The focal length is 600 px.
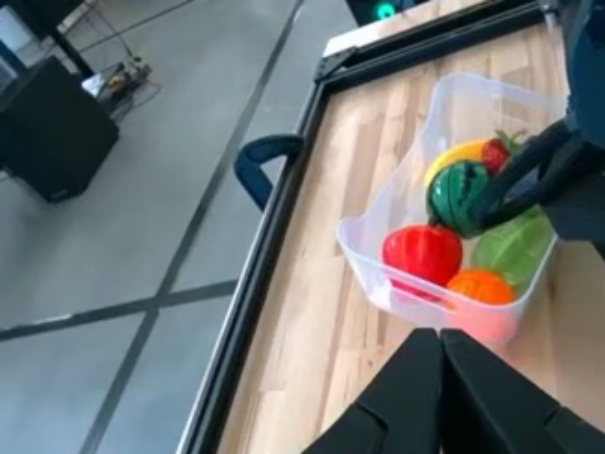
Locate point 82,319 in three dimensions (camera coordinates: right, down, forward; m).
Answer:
(-0.772, 0.334, 2.258)

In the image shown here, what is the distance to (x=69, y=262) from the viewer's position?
8.702 ft

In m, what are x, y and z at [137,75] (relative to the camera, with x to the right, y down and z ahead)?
(-0.946, -0.887, 3.745)

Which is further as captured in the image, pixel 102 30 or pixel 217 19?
pixel 102 30

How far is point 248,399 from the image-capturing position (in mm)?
509

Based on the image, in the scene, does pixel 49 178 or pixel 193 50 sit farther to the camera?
pixel 193 50

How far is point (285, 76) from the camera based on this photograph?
9.594 feet

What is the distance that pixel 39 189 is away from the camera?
3154 millimetres

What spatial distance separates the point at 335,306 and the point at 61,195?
2.893 metres

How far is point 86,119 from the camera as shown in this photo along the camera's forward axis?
3251mm

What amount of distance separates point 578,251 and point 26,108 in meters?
2.968

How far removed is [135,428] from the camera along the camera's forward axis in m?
1.681

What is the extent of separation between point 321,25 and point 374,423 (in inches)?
129.69

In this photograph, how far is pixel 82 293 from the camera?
240.8 centimetres

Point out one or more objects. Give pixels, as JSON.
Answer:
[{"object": "clear tupperware", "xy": [393, 282]}]

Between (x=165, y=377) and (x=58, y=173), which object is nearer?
(x=165, y=377)

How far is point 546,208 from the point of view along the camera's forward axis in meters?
0.329

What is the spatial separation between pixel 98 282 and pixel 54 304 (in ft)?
0.663
